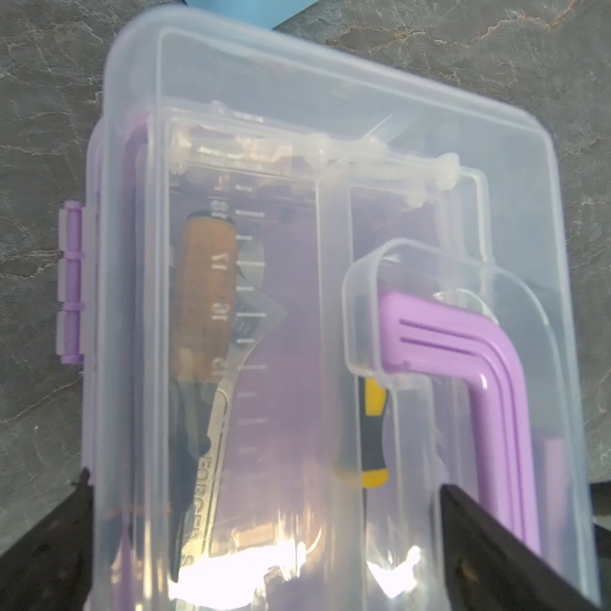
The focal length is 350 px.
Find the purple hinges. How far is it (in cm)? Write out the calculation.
Pixel: (71, 282)
Edge pixels: (69, 201), (69, 364)
Size in pixels = 364 - 201 = 163 px
Real size: about 4.8 cm
Distance from the camera = focal length * real size / size in pixels = 350 * 4.8 / 163 = 10.3 cm
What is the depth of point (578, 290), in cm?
32.3
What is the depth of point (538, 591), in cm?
6.1
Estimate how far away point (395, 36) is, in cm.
27.0
